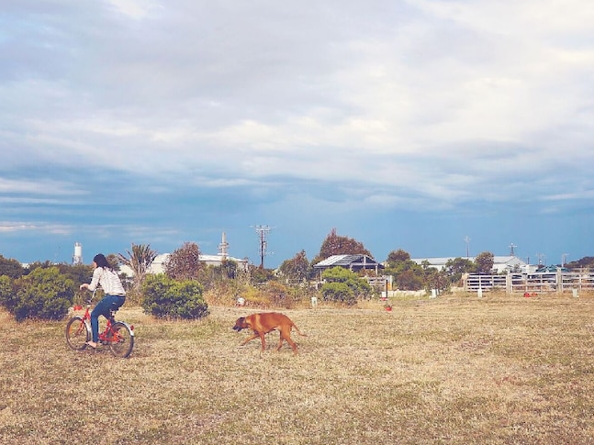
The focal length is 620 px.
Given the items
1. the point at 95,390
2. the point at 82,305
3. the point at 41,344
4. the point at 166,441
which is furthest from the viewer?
the point at 82,305

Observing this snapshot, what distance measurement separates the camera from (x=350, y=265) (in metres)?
64.0

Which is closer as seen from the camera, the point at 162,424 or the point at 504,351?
the point at 162,424

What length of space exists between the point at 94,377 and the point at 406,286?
47025mm

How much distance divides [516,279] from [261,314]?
30156 millimetres

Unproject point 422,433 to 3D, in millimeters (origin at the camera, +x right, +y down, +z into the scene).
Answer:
(1462, 2454, 7164)

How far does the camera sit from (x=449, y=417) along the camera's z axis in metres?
7.78

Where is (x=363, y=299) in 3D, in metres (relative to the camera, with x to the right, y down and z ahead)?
(3.39, 3.96, 31.70)

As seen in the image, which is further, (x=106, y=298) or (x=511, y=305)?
(x=511, y=305)

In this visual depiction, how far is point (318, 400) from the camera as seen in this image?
871 centimetres

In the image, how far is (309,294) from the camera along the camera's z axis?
33.0m

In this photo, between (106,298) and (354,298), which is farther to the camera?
(354,298)

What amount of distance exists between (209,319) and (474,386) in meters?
11.4

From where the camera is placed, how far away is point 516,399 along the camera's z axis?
28.3 ft

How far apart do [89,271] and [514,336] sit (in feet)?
102

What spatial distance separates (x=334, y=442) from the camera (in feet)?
22.5

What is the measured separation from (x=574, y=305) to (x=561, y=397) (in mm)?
19994

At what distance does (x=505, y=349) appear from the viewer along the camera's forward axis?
43.2 ft

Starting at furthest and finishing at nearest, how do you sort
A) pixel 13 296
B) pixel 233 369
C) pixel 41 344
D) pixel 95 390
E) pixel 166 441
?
1. pixel 13 296
2. pixel 41 344
3. pixel 233 369
4. pixel 95 390
5. pixel 166 441

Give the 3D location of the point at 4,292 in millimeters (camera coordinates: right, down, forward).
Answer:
(-8682, 2074, 18737)

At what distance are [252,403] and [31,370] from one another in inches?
181

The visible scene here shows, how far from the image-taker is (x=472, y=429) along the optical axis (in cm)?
728

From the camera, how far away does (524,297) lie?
34386mm
